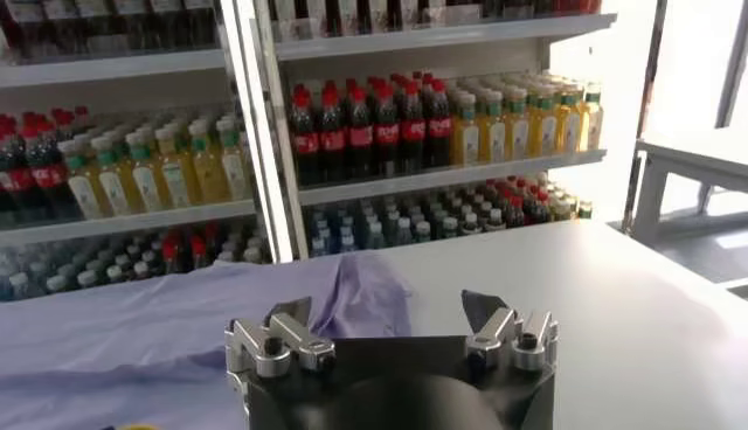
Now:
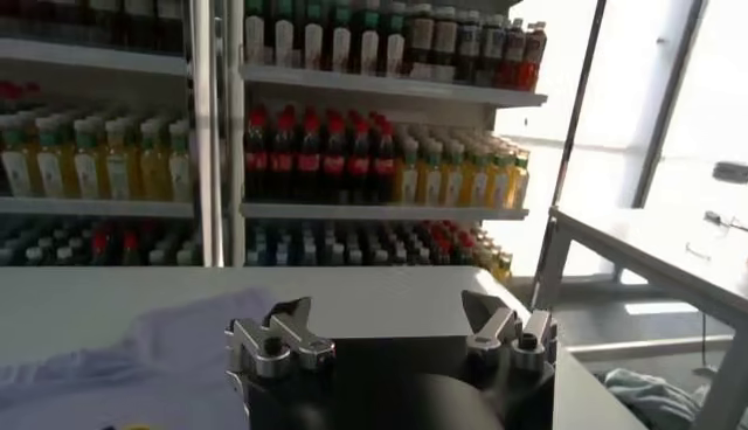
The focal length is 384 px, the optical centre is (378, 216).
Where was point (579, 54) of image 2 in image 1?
out of view
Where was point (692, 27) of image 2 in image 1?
out of view
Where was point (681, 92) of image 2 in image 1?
out of view
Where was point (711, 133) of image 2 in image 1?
out of view
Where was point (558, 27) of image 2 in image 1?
out of view
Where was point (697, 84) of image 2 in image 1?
out of view
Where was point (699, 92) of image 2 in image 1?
out of view
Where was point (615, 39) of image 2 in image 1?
out of view
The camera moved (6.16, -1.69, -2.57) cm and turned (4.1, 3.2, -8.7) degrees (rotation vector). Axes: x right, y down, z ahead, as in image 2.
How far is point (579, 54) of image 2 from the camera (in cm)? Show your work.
Same point in image 1: out of view, so can't triangulate
Estimated depth ≈ 148.9 cm
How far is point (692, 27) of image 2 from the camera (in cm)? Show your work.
Same point in image 1: out of view, so can't triangulate
Estimated depth ≈ 174.1 cm
